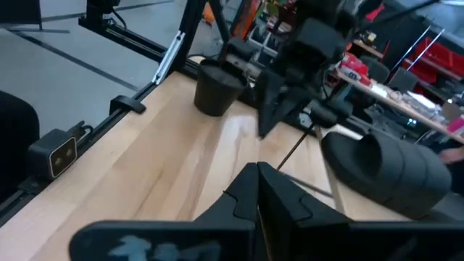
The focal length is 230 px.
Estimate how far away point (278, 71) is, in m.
0.31
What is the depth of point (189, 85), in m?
0.61
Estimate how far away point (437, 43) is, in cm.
372.4
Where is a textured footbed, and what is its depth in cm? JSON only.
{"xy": [390, 169], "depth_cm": 26.6}
